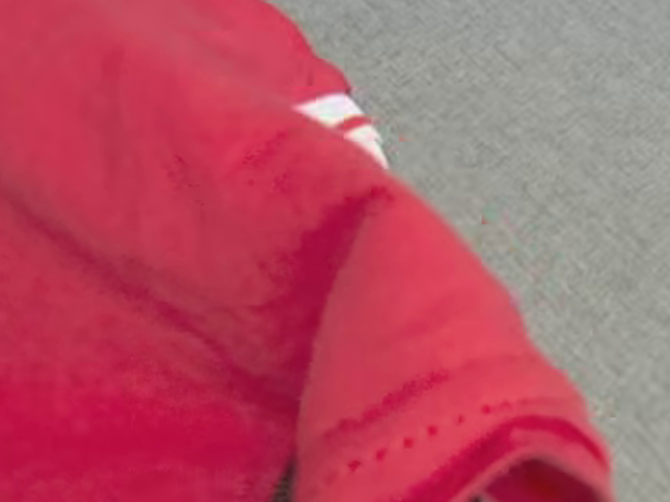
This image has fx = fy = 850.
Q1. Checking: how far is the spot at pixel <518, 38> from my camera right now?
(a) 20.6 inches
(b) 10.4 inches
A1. (b) 10.4 inches

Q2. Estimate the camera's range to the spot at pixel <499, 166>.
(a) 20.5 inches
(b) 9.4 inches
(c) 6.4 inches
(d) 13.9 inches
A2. (b) 9.4 inches

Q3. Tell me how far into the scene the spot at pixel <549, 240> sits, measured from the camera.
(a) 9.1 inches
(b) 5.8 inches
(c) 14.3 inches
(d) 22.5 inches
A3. (a) 9.1 inches

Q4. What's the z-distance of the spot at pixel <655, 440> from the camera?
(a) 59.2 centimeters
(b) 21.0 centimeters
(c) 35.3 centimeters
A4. (b) 21.0 centimeters

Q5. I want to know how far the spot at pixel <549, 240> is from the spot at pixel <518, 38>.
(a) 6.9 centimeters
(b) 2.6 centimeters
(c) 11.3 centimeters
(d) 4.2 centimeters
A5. (a) 6.9 centimeters

